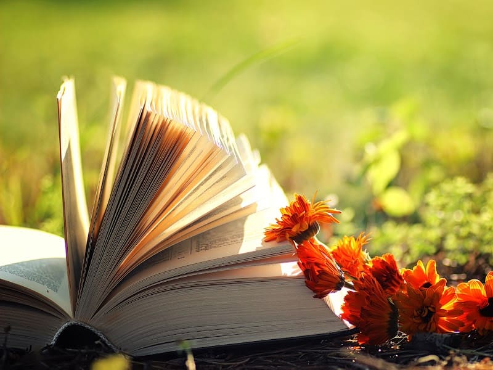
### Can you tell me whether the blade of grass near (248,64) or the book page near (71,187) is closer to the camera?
the book page

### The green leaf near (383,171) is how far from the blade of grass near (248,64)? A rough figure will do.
~146 millimetres

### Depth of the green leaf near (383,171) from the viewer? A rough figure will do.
~723 millimetres

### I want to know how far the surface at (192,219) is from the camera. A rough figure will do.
~475 millimetres

